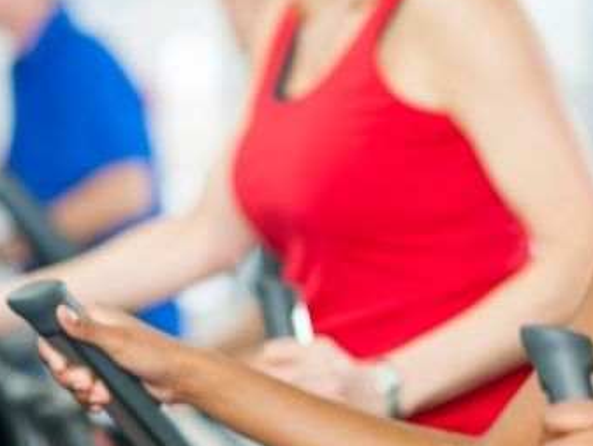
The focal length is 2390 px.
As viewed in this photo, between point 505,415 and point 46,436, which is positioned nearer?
point 505,415

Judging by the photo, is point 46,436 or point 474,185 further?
point 46,436

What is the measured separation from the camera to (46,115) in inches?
183

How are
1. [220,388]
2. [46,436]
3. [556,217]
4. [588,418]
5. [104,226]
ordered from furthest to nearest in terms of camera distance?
[104,226]
[46,436]
[556,217]
[220,388]
[588,418]

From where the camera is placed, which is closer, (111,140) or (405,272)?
(405,272)

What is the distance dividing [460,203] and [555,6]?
7643 mm

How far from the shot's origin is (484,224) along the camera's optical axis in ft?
7.73

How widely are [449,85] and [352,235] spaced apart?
0.59 ft

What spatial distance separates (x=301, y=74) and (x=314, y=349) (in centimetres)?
48

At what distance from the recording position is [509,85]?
2268mm

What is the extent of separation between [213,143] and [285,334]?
7.30 metres

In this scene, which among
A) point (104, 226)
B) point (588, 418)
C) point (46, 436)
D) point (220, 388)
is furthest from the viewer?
point (104, 226)

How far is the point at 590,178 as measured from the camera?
226 cm

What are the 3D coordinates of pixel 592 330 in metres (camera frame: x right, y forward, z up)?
(0.21, 1.73, -0.08)

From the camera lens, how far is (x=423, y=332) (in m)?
2.35

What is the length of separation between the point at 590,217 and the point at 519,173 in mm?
78

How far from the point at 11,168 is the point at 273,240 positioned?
7.81 ft

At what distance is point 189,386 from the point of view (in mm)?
1646

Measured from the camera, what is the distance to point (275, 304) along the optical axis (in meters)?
2.12

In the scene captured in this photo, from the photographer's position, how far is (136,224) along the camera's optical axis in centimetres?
451

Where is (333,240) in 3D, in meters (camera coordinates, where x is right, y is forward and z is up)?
(0.04, 2.37, -0.02)

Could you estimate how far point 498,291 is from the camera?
2.25 meters

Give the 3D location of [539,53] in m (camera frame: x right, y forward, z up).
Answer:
(0.23, 2.30, 0.16)
